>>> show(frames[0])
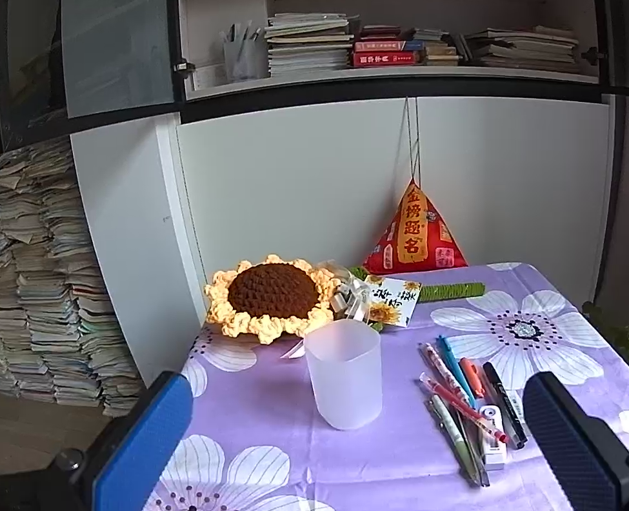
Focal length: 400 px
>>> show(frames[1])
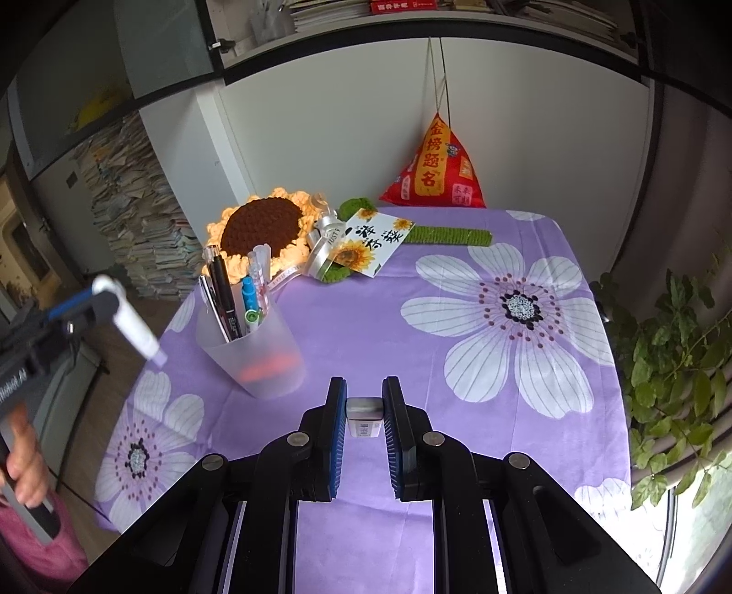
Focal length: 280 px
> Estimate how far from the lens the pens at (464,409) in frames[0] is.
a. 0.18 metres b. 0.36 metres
b. 0.36 metres
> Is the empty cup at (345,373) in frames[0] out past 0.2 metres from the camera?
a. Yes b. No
a. Yes
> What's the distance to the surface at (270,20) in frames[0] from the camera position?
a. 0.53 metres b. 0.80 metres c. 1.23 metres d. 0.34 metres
b. 0.80 metres
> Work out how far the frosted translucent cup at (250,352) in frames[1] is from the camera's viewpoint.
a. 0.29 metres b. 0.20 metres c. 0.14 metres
b. 0.20 metres
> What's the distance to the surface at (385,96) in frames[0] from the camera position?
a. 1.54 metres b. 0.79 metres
b. 0.79 metres
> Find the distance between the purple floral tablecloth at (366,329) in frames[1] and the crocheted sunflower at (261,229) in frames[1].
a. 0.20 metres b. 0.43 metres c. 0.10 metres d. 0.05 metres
a. 0.20 metres
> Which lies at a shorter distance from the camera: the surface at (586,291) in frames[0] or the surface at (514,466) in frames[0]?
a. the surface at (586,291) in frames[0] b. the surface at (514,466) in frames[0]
b. the surface at (514,466) in frames[0]
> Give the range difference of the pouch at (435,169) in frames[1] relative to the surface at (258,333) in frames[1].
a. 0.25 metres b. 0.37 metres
a. 0.25 metres
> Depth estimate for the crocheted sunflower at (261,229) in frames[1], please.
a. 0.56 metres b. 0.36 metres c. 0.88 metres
b. 0.36 metres
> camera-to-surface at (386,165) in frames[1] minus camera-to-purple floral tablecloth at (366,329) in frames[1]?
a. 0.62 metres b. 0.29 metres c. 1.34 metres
b. 0.29 metres
